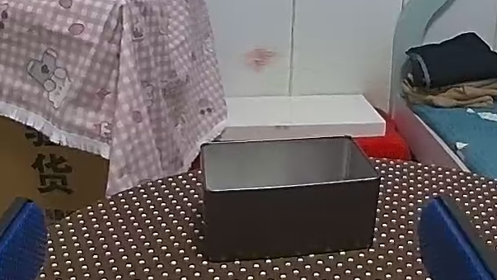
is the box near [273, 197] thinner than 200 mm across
yes
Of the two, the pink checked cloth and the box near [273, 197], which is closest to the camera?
The box is closest.
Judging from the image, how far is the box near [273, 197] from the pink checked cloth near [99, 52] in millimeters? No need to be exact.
approx 702 mm
